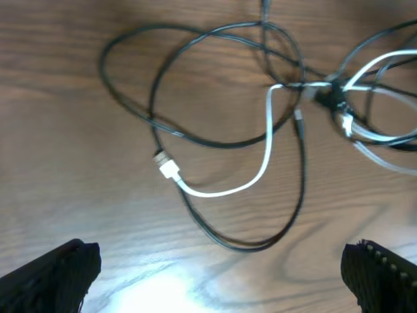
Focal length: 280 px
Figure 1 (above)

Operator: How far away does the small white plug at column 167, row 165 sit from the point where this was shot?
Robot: I'd estimate 298 millimetres.
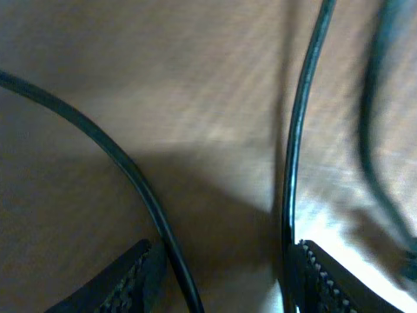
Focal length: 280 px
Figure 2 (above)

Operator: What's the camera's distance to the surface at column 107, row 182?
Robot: 100 millimetres, roughly.
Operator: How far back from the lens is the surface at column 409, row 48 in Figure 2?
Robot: Maybe 111 millimetres.
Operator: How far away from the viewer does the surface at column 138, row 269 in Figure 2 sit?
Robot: I'd estimate 82 millimetres.
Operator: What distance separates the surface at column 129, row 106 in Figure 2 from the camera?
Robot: The depth is 103 millimetres.
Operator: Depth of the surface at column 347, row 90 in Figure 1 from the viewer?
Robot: That's 381 millimetres.
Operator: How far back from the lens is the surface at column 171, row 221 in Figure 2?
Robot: 100 millimetres.
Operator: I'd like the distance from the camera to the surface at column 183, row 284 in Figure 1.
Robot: I'd say 295 millimetres.
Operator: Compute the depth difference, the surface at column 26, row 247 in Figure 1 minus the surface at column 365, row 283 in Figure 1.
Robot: Roughly 167 millimetres farther from the camera.
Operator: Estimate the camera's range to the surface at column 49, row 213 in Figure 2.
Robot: 98 millimetres from the camera.
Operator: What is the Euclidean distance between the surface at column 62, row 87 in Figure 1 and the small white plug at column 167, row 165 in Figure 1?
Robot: Somewhere around 124 millimetres.
